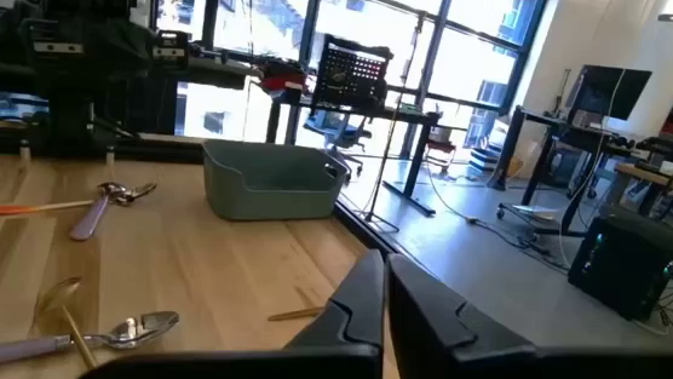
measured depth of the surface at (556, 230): 314.7 centimeters.
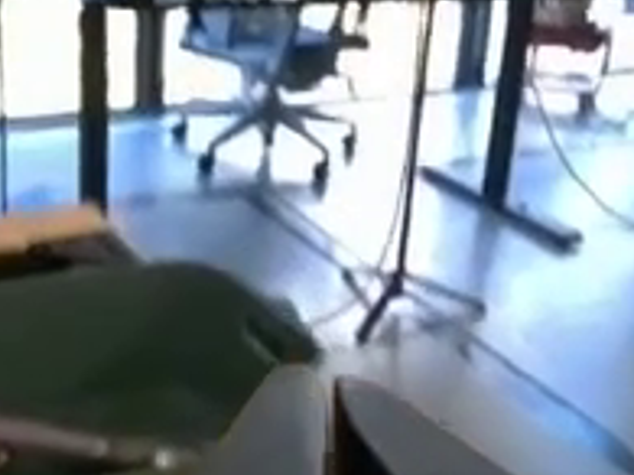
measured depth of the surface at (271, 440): 8.5 centimeters.
